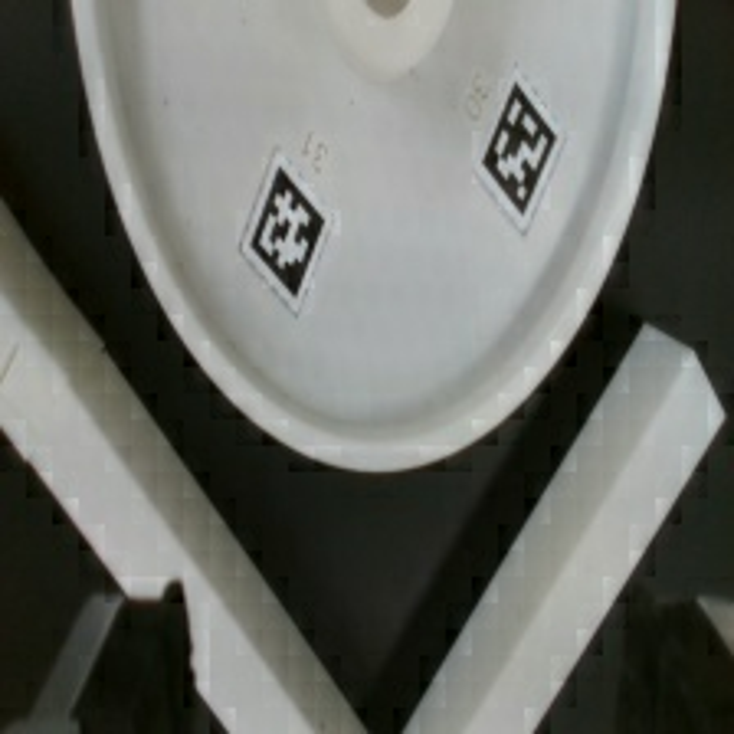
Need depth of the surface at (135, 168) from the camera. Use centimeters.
around 17.9 cm
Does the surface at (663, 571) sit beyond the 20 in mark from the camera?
no
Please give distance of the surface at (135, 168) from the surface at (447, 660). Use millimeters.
around 163 mm
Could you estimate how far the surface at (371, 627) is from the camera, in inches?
around 8.6 in
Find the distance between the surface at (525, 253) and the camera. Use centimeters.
around 20.0 cm
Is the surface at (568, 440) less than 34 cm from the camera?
yes
